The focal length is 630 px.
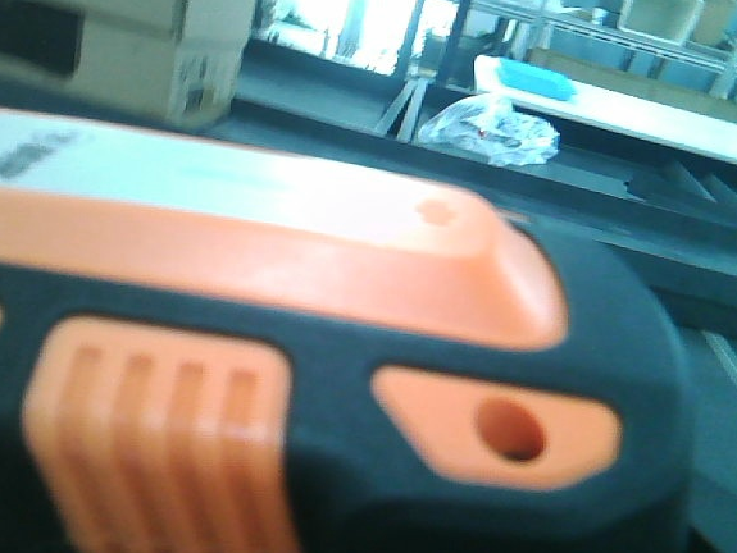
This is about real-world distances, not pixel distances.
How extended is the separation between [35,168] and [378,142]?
91.4 cm

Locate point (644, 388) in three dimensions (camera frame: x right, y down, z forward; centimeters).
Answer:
(2.5, 1.0, 5.9)

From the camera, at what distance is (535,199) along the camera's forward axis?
982mm

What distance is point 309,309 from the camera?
2.37 inches

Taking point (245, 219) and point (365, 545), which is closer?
point (365, 545)

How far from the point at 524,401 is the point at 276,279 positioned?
2.6 cm

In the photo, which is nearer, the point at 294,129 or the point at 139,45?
the point at 139,45

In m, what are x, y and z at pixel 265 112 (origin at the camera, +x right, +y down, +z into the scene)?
(-0.160, -0.257, 0.985)

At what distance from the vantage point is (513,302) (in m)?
0.066

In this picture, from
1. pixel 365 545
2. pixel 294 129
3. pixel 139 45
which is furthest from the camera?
pixel 294 129

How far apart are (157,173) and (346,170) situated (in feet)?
0.086

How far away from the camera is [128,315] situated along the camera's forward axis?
5.7 cm

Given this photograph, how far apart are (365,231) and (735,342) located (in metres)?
0.808

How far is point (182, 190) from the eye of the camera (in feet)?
0.249

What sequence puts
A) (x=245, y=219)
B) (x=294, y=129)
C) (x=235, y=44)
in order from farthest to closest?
(x=294, y=129), (x=235, y=44), (x=245, y=219)

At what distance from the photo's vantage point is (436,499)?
0.050 metres

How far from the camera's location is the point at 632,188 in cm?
124.0

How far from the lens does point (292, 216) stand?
74mm

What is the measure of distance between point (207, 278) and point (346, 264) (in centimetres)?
1.5

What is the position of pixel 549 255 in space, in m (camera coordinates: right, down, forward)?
(0.021, -0.003, 0.075)

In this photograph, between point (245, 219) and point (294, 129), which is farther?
point (294, 129)

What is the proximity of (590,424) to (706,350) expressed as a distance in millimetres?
761

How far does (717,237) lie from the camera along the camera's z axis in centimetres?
97.5
